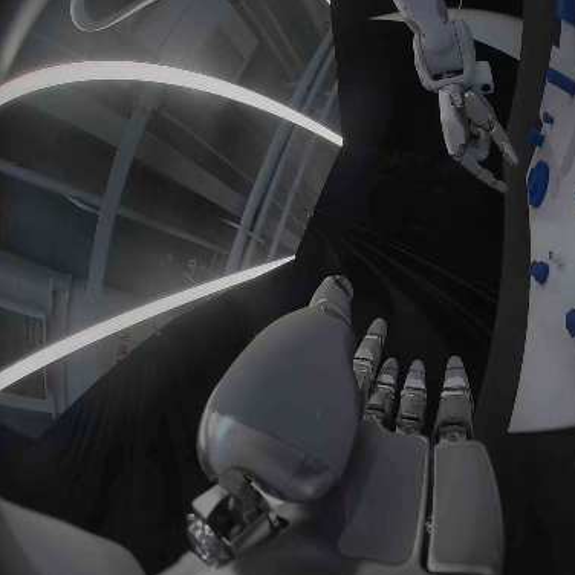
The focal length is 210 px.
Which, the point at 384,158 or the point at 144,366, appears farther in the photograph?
the point at 384,158

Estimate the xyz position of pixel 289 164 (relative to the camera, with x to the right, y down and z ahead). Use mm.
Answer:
(3, -1485, 2954)

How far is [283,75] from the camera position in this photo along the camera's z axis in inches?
95.22

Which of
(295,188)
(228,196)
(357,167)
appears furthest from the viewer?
(295,188)

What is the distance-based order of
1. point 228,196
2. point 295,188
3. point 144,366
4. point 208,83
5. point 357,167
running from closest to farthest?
point 144,366 < point 208,83 < point 357,167 < point 228,196 < point 295,188

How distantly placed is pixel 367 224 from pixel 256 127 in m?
1.922

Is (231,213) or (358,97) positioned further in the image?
(231,213)

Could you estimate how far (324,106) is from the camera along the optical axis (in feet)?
9.582

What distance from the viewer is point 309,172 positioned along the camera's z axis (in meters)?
3.162

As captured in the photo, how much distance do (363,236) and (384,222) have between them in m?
0.165

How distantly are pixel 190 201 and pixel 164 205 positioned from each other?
0.992 feet

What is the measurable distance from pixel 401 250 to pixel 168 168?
2.244 metres

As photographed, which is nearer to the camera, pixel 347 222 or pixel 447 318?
pixel 447 318

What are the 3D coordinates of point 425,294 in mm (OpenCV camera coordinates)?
(722, 27, 935)

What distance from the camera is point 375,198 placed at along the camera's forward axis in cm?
135.1

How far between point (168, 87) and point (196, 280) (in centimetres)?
180.6

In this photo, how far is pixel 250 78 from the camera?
2199mm

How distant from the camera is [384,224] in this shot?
1257 millimetres

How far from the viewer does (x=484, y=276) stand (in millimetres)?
802

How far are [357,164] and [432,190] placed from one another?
653 millimetres

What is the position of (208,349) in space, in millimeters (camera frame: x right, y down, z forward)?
(-354, 217, 888)

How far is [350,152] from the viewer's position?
5.318 feet

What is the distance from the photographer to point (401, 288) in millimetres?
1017
